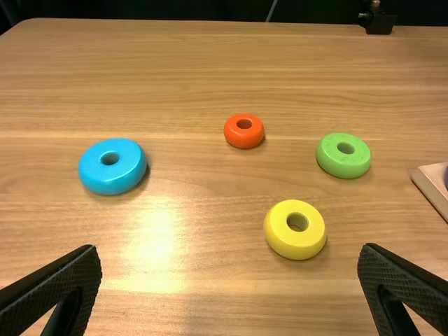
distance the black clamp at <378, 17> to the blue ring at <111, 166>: 53.5 cm
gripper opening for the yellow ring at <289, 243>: 4.6 cm
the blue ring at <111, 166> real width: 5.8 cm
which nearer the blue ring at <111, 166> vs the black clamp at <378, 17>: the blue ring
